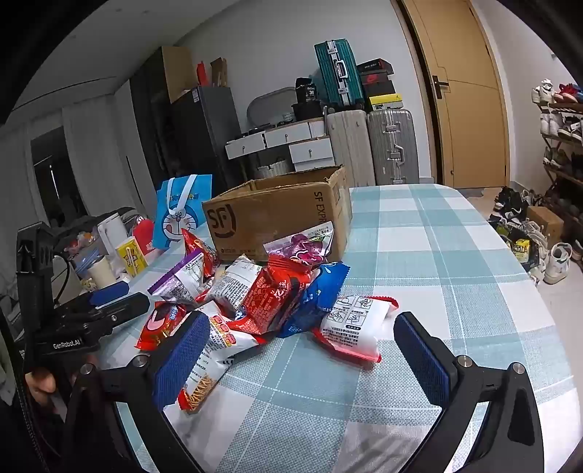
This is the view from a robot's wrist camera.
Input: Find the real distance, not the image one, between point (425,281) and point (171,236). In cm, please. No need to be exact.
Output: approx. 74 centimeters
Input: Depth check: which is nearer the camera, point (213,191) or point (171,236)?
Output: point (171,236)
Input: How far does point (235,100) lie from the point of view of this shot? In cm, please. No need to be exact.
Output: approx. 202 centimeters
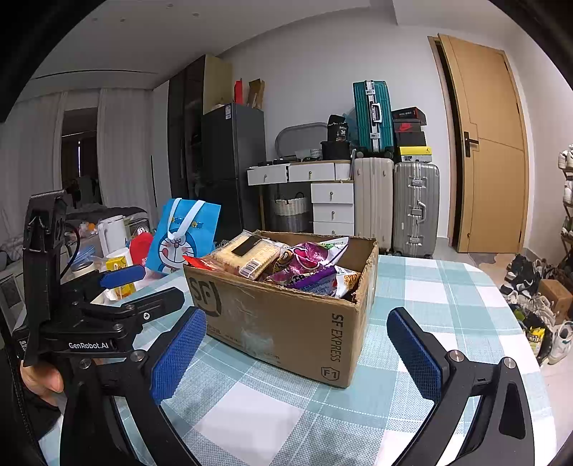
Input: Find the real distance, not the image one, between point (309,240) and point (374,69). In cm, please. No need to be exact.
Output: approx. 224 centimeters
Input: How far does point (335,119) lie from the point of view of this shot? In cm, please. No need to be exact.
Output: approx. 160 centimeters
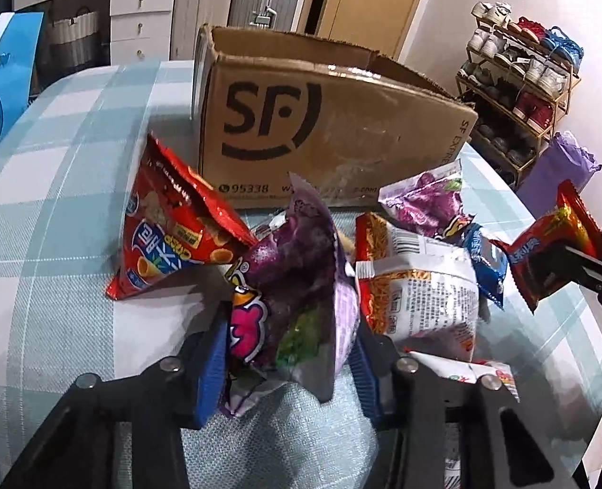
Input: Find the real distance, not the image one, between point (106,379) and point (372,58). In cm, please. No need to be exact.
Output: approx. 44 centimeters
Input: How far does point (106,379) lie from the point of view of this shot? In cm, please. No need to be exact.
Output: approx. 14 centimeters
